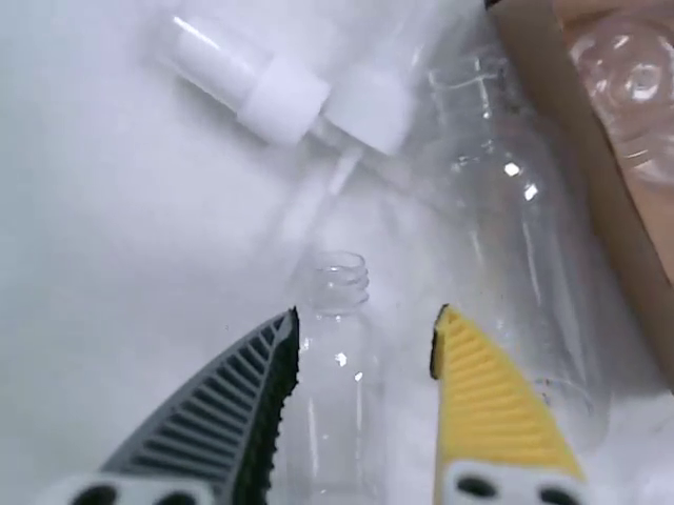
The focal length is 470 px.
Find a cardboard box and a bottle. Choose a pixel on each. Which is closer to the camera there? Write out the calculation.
Cardboard box: pixel (528, 23), depth ≈ 12.5 cm
Bottle: pixel (520, 279), depth ≈ 16.7 cm
Compare the depths: 12.5 < 16.7
Closer to the camera: cardboard box
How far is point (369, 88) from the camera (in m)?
0.15
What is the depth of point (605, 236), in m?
0.15
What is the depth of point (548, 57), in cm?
12.4
